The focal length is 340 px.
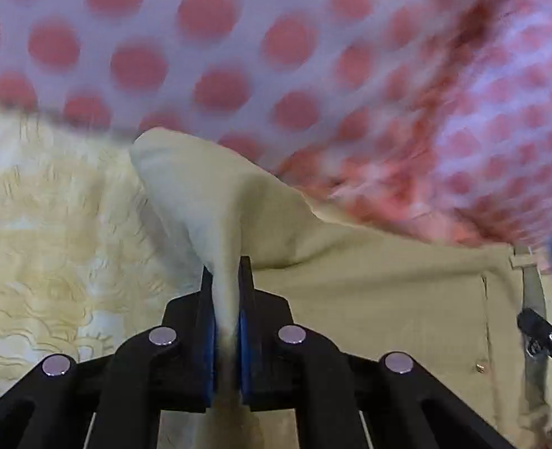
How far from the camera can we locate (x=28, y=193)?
0.12m

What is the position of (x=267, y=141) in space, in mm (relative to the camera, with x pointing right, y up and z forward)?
(-4, 43, 174)

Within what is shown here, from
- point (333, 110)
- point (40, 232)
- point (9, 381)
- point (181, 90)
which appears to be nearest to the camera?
point (9, 381)

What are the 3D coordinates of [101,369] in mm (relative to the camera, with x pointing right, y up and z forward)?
(-41, -37, 70)

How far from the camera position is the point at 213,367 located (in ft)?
0.25

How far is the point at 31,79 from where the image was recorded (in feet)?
0.36

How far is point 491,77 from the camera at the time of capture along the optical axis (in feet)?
0.87

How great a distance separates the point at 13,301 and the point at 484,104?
378mm

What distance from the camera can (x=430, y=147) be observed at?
0.30 metres

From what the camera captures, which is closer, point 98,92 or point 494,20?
point 98,92

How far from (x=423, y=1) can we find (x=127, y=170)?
0.19 m

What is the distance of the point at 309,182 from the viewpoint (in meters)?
0.21

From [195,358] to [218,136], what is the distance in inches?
4.54

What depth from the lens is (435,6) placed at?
15.7cm

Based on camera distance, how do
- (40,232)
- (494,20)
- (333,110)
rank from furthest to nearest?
(494,20), (333,110), (40,232)

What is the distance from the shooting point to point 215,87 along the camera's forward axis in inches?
5.65

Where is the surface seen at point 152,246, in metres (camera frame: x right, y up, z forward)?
(-0.054, -0.010, 0.143)

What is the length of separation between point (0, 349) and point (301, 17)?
184 mm

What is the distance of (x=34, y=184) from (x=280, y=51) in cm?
13.1

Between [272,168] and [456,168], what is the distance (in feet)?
0.69

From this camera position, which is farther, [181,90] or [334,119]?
[334,119]

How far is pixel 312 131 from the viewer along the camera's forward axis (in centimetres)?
17.9

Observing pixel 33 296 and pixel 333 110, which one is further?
pixel 333 110
